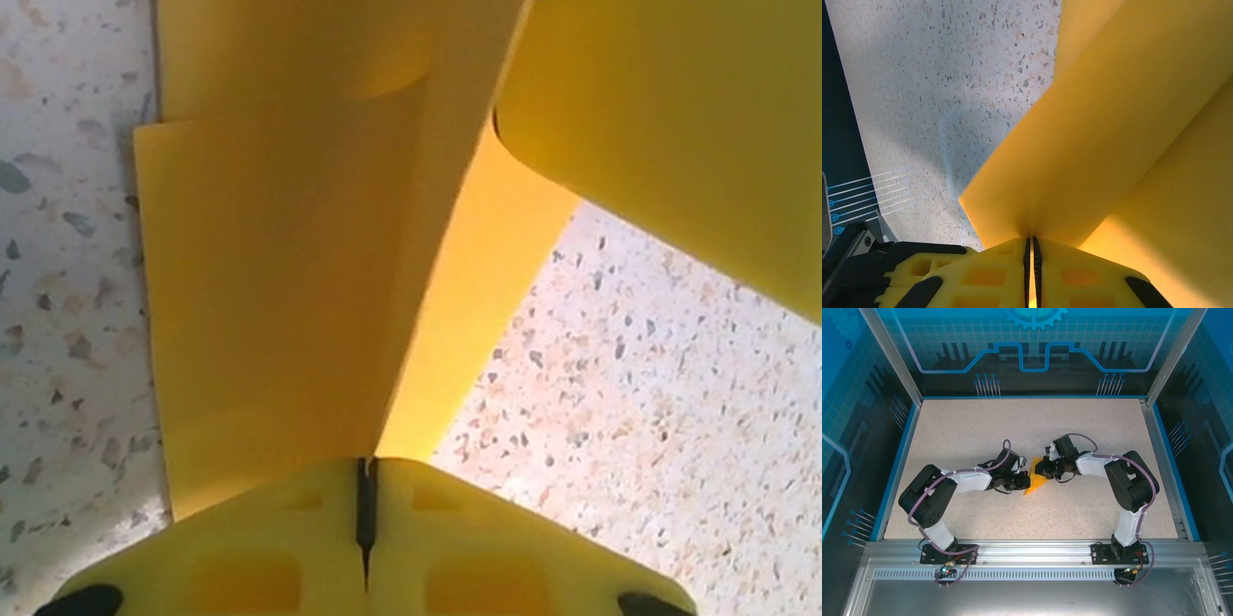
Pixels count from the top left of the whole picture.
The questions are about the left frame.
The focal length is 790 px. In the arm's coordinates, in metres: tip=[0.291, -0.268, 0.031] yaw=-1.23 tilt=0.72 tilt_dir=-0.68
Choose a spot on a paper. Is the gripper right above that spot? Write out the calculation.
Paper: at (316, 111)
Spot straight below the gripper: (294, 451)
Gap right in the picture ≈ 0.004 m
Gap up in the picture ≈ 0.045 m
Picture right, in the arm's axes = (cos(yaw), sin(yaw)) = (cos(-1.23), sin(-1.23)) = (0.334, -0.942)
Picture up, in the arm's axes = (-sin(yaw), cos(yaw)) = (0.942, 0.334)
Move = gap right * picture right + gap up * picture up = 0.004 * (0.334, -0.942) + 0.045 * (0.942, 0.334) = (0.044, 0.011) m
Target = tip + move = (0.291, -0.268) + (0.044, 0.011) = (0.335, -0.257) m
Length of the move = sqrt(0.044^2 + 0.011^2) = 0.045 m
Lined up (within 0.02 m)? 0.045 >= 0.02, so no
